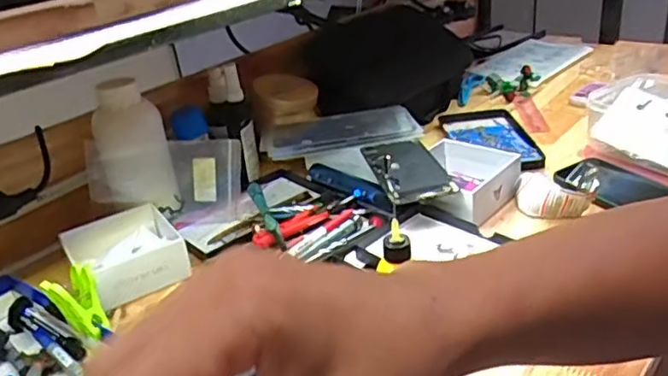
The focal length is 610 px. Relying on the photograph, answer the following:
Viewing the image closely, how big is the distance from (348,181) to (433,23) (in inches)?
15.67

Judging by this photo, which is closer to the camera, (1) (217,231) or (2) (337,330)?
(2) (337,330)

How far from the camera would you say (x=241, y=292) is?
0.576 ft

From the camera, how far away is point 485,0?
1188 mm

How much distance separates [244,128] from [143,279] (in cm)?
23.5

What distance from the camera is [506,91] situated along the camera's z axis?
90.9 centimetres

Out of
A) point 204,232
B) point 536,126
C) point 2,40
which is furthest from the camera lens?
point 536,126

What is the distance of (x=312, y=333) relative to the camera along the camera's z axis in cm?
17.9

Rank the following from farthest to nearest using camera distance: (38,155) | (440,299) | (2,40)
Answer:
1. (38,155)
2. (2,40)
3. (440,299)

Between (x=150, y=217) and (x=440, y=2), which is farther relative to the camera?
(x=440, y=2)

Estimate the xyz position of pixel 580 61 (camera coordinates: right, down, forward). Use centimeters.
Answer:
(40.5, -20.8, 99.8)

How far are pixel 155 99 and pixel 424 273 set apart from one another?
1.947 feet

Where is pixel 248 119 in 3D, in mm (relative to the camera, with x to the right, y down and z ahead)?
(-104, -83, 735)

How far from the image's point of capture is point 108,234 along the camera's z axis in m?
0.632

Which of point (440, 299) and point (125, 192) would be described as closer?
point (440, 299)

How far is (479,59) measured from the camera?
1.063 meters

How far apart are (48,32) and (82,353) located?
0.971 ft

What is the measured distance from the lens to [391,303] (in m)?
0.211

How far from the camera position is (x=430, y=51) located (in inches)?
37.63

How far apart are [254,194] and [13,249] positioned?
9.93 inches

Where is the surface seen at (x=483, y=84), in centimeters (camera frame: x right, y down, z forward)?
(23.2, -16.2, 94.7)

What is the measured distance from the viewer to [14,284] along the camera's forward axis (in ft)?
1.835

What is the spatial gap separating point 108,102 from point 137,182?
88 mm
